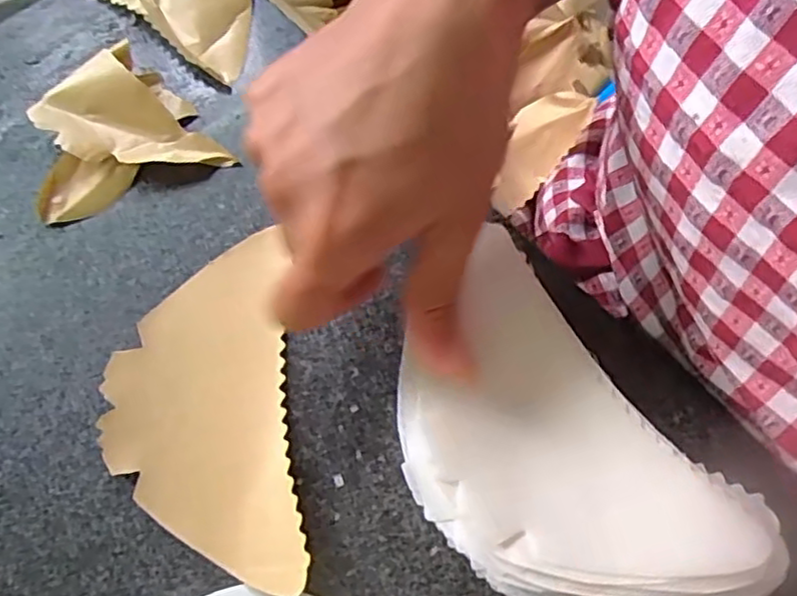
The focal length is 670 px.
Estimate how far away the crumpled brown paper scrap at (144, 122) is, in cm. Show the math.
Opposite edges: (41, 220), (231, 153)
Real size ~ 9.8 cm
Apparent size = sqrt((231 - 41)**2 + (220 - 153)**2) = 201 px
Depth = focal length * real size / apparent size = 670 * 9.8 / 201 = 32.7 cm
